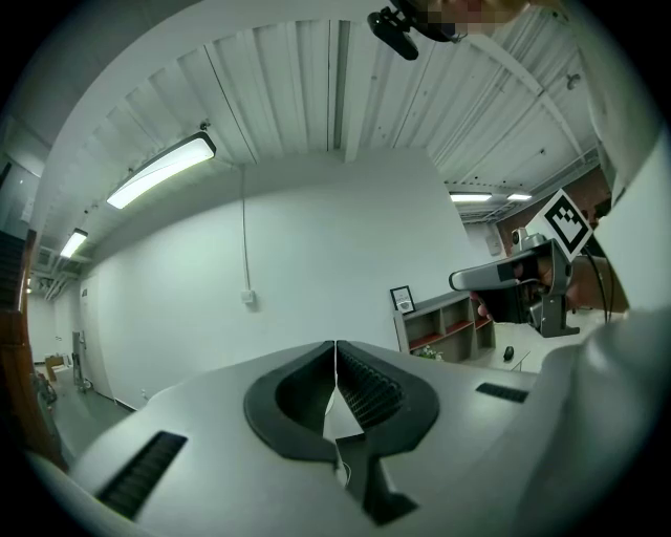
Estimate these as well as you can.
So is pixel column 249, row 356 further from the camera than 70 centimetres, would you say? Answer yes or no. yes
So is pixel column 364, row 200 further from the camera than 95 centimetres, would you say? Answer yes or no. yes
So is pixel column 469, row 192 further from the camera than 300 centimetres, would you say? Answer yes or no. no
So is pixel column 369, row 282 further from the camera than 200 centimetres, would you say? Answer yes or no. no
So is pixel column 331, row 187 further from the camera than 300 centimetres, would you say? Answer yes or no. no
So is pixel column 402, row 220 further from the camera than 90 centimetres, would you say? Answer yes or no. yes
